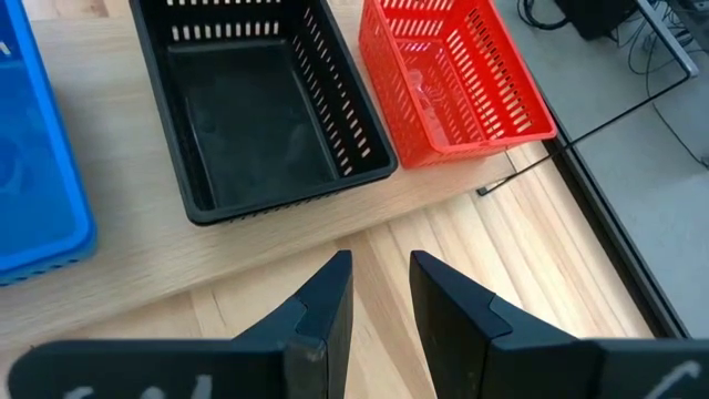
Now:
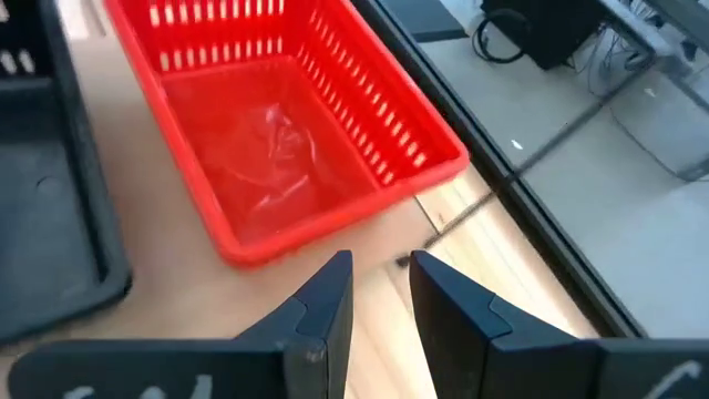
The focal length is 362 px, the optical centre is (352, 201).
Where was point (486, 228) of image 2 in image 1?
[542, 182]
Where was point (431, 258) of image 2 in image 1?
on the gripper
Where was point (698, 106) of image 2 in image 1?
out of view
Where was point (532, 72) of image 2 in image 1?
[574, 42]
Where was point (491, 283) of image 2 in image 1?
[542, 219]
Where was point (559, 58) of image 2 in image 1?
[604, 28]
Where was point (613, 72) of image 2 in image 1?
[657, 49]
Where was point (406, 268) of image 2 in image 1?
[485, 201]
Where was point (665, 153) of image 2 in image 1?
[693, 138]
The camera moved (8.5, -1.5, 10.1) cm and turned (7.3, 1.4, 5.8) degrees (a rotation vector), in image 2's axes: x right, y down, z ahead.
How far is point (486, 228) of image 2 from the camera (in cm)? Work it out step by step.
Match in image 1: (542, 182)
Lens distortion: small
Without the rotation = (542, 182) rotated by (-7.3, -1.4, -5.8) degrees = (530, 210)
Shift in x = 530 - 486 = 44 px
Pixels from centre = 530 - 352 = 178 px
Depth = (focal length * move right - pixels from centre * move ahead) / shift = (362 * 8.5 - 178 * 10.1) / 44 = (3077 - 1797.8) / 44 = 1279.2 / 44 = 29.1 cm
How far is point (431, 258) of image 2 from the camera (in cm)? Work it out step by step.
Match in image 1: it moves with the camera, so can't triangulate
Depth by eye ~ 9.9 cm
